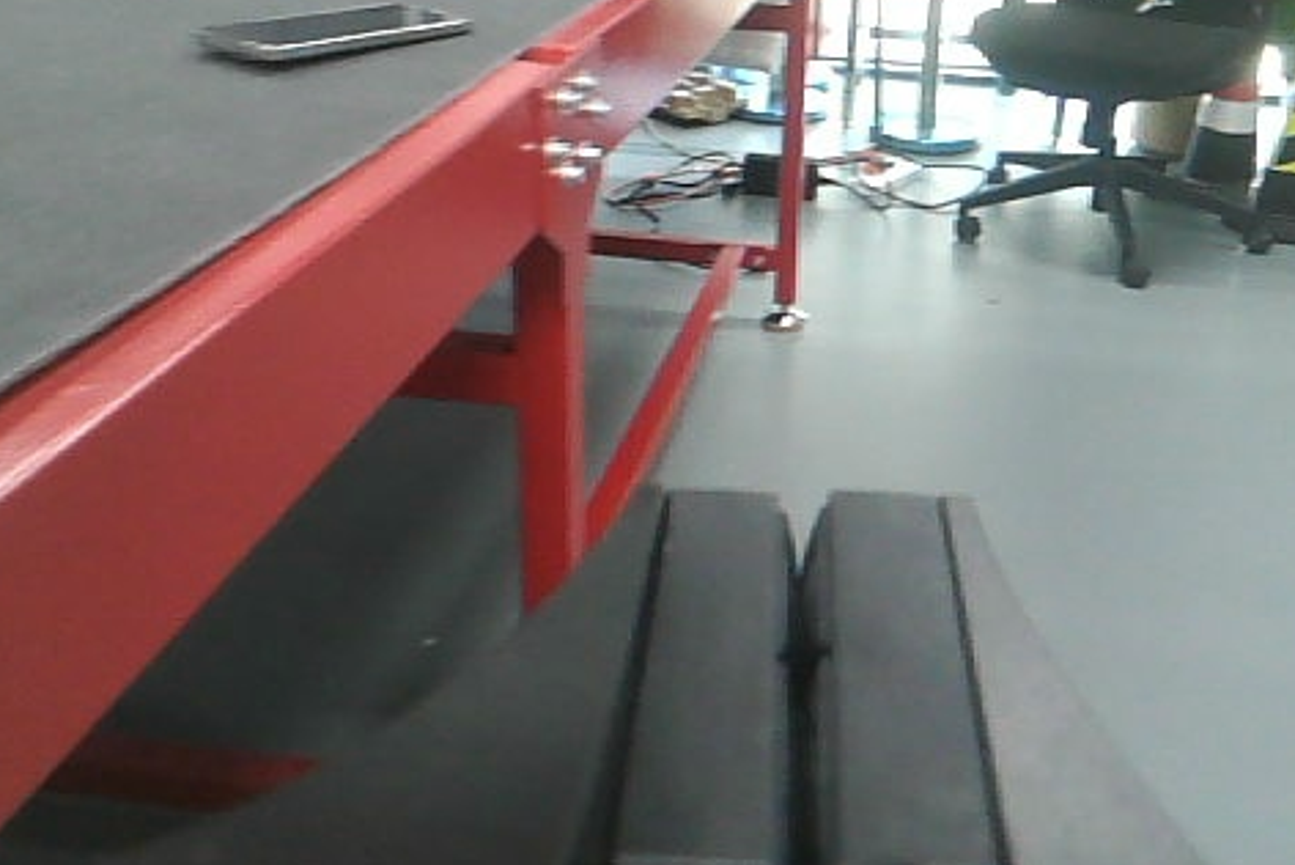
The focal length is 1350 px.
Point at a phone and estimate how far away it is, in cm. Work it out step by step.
Pixel: (336, 31)
Edges: (202, 51), (461, 19)
Span in pixels = √((461 − 202)² + (51 − 19)²) = 261 px
Real span ≈ 16.3 cm
Distance = focal length × real span ÷ span in pixels = 1350 × 16.3 ÷ 261 = 84.3 cm
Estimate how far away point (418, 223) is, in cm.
65.6
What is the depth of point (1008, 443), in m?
2.00
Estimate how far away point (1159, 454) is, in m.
1.98
